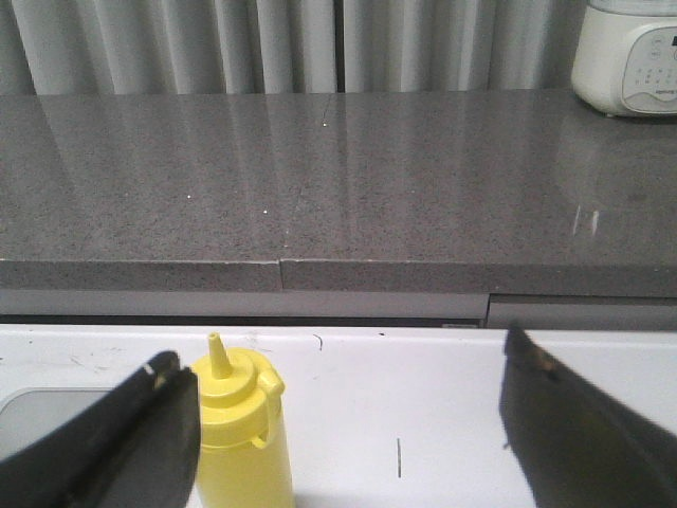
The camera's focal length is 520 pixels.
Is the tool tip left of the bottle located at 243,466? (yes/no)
No

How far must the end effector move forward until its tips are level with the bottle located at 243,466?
Approx. 0.144 m

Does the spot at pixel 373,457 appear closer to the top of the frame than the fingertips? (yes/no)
No

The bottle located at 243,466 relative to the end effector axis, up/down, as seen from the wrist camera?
0.161 m down

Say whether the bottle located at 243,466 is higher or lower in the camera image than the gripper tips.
Lower

